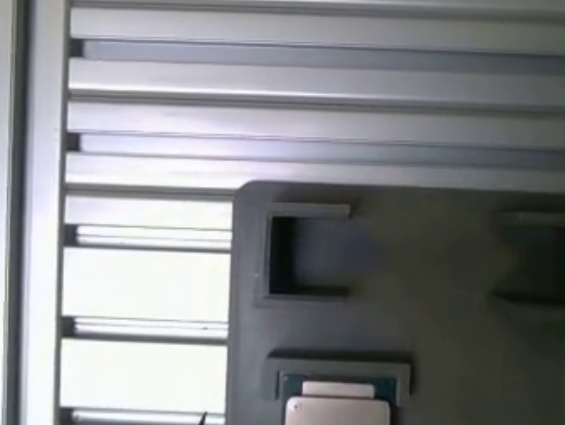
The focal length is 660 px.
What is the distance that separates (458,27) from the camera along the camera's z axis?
27.9 cm

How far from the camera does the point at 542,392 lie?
266mm

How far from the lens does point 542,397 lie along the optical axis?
0.27 meters

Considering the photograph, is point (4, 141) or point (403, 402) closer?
point (403, 402)

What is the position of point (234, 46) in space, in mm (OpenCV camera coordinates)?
(-20, -70, 285)

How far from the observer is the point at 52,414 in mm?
287

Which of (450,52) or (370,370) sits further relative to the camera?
(450,52)

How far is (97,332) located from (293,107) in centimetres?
12.8

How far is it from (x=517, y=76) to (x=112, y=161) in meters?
0.17

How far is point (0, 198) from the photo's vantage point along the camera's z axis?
0.29 metres

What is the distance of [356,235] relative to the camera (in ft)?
0.90

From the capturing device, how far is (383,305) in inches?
10.68

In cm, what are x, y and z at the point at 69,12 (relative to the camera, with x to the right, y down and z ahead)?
(-9.1, -8.5, 29.1)

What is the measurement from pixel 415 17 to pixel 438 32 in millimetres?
12

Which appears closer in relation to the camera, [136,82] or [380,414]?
[380,414]

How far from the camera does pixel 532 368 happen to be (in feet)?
0.88

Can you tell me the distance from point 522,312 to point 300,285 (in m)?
0.09

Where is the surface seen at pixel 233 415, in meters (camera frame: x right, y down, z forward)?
(-0.021, 0.085, 0.274)

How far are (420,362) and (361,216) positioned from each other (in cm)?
6.5

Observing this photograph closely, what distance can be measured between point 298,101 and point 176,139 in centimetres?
5.4

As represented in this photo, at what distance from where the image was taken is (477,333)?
10.57 inches
